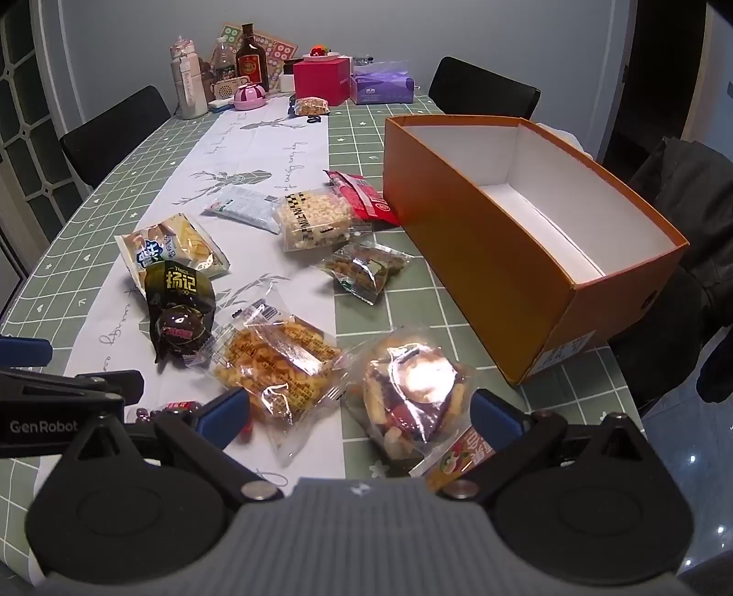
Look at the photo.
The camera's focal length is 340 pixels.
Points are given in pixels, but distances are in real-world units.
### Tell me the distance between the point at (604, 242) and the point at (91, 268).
Roughly 66.2 cm in a straight line.

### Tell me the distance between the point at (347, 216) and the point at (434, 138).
Roughly 16.4 cm in a straight line.

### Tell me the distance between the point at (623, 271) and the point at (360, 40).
Roughly 108.0 cm in a straight line.

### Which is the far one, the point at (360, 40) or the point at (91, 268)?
The point at (360, 40), I'd say.

